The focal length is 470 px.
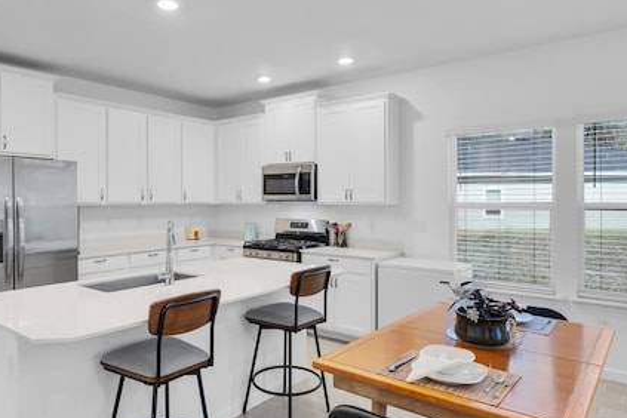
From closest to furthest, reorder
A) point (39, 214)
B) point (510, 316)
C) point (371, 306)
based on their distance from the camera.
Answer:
point (510, 316) → point (39, 214) → point (371, 306)

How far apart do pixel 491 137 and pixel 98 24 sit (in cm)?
355

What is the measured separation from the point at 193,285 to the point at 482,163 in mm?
3014

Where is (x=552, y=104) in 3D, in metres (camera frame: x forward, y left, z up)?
(4.11, -2.04, 0.91)

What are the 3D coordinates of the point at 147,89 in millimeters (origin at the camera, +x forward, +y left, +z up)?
(5559, 2041, 1466)

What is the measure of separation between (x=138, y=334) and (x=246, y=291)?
0.63 metres

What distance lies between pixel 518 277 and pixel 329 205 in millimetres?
2099

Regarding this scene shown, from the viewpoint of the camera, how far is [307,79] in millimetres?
5174

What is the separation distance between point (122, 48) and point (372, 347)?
11.0 feet

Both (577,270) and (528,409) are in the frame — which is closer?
(528,409)

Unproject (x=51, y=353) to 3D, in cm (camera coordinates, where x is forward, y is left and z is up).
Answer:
(211, 120, -65)

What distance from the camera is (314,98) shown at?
5185 millimetres

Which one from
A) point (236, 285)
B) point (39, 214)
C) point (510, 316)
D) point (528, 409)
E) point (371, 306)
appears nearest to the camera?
point (528, 409)

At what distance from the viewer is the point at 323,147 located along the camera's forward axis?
5.15 meters

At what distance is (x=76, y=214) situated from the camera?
4.18 m

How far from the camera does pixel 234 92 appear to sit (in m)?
5.76

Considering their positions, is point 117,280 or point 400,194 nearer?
point 117,280

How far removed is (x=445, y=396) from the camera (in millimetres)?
1656

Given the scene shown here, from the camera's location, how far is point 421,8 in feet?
10.7

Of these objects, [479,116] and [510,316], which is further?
[479,116]

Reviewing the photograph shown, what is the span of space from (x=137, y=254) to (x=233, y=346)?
7.98 ft

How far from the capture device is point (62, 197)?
13.2ft

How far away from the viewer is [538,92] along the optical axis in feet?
13.6
